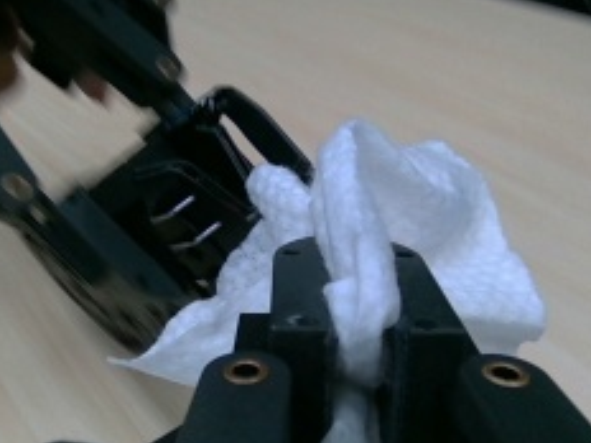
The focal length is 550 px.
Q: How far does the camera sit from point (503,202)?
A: 11.7 inches or so.
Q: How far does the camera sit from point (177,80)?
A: 6.0 inches or so.
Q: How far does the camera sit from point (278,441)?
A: 2.2 inches or so.
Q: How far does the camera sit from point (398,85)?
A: 15.6 inches or so.
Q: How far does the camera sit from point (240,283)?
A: 4.1 inches or so.
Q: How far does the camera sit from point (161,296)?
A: 5.3 inches or so.
